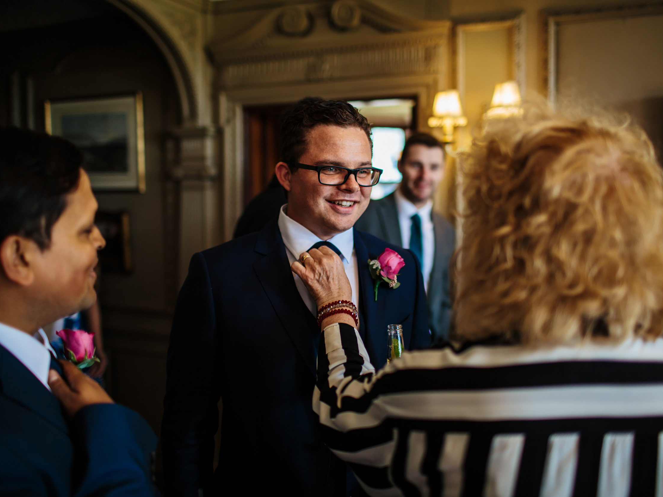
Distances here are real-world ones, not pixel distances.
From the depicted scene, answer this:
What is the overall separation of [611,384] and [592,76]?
344 cm

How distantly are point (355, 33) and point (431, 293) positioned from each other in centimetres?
229

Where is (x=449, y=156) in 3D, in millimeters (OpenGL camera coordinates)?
(929, 724, -3876)

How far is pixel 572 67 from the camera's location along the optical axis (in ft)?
11.8

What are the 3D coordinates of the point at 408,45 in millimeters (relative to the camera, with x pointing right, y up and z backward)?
(610, 1598, -3907)

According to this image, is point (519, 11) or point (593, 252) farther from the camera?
point (519, 11)

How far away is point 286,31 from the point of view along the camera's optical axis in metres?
4.26

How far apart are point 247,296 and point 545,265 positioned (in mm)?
843

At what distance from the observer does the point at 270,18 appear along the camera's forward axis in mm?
4275

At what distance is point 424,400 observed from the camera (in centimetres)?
84

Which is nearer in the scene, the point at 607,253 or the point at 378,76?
the point at 607,253

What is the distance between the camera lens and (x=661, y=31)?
3.38m

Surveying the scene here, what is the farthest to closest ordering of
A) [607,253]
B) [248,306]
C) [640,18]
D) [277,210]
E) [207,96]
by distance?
[207,96], [640,18], [277,210], [248,306], [607,253]

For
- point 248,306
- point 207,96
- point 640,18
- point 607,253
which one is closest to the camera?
point 607,253

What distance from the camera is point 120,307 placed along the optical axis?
497 centimetres

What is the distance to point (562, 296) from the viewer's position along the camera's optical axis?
2.61 feet

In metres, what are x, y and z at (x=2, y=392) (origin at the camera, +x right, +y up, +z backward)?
(-0.53, -0.23, -0.82)

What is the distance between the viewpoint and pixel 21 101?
5294 mm

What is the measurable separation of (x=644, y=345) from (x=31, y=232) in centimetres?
104

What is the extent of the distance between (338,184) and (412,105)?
292 centimetres

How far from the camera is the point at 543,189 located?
80 centimetres

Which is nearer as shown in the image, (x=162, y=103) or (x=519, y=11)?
(x=519, y=11)

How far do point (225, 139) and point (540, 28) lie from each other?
2.72 metres
